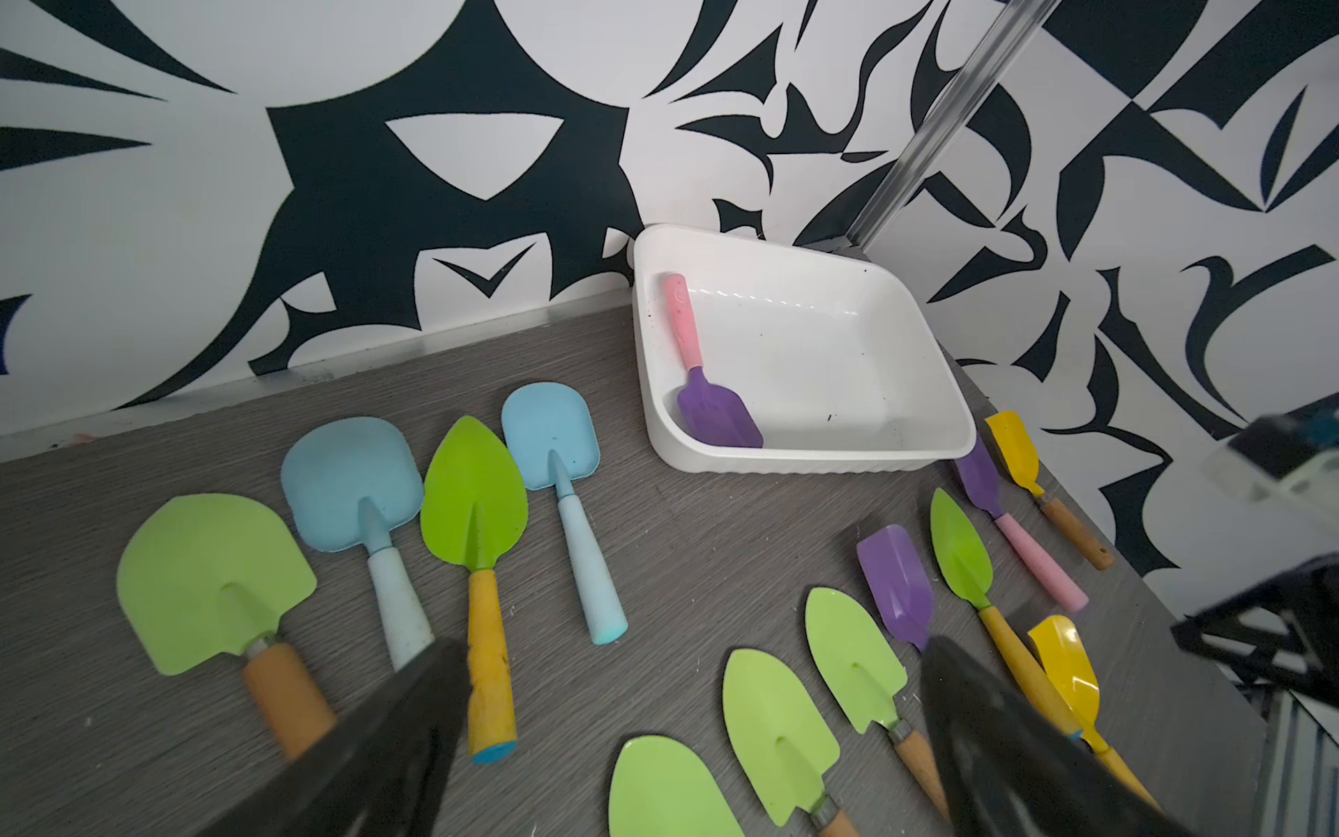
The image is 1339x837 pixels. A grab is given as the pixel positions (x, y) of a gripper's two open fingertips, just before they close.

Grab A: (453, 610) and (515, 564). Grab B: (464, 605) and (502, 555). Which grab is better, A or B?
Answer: A

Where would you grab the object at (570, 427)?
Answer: [[455, 590], [512, 570]]

